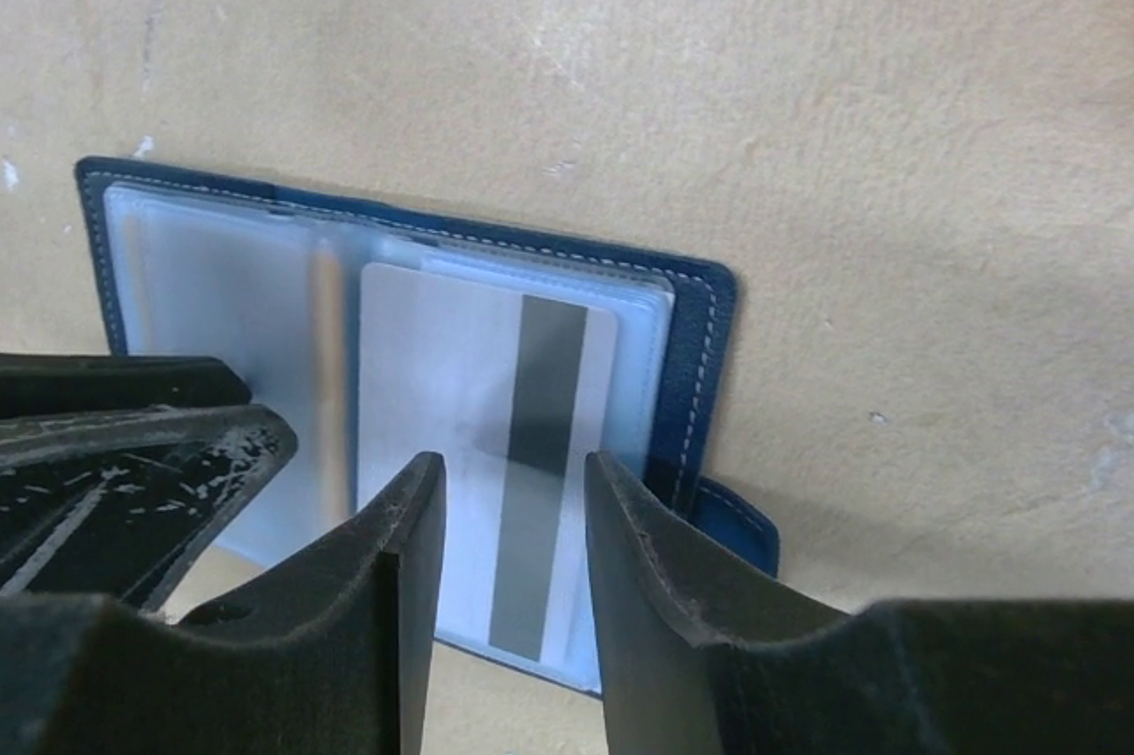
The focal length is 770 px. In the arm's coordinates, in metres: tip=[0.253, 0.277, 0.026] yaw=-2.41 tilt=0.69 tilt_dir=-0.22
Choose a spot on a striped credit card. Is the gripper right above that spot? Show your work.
Striped credit card: pixel (466, 396)
Where the gripper would land: (539, 444)
Offset right in the image ≈ -0.017 m
Offset up in the image ≈ 0.008 m
Image right, in the arm's axes = (cos(yaw), sin(yaw)) = (cos(-2.41), sin(-2.41)) = (-0.744, -0.668)
Image up, in the arm's axes = (-sin(yaw), cos(yaw)) = (0.668, -0.744)
Move = offset right * image right + offset up * image up = -0.017 * (-0.744, -0.668) + 0.008 * (0.668, -0.744) = (0.018, 0.005) m
New position = tip + move = (0.253, 0.277) + (0.018, 0.005) = (0.271, 0.282) m
Length of the move = sqrt(0.018^2 + 0.005^2) = 0.019 m
Lined up (within 0.02 m)? 0.019 < 0.02, so yes
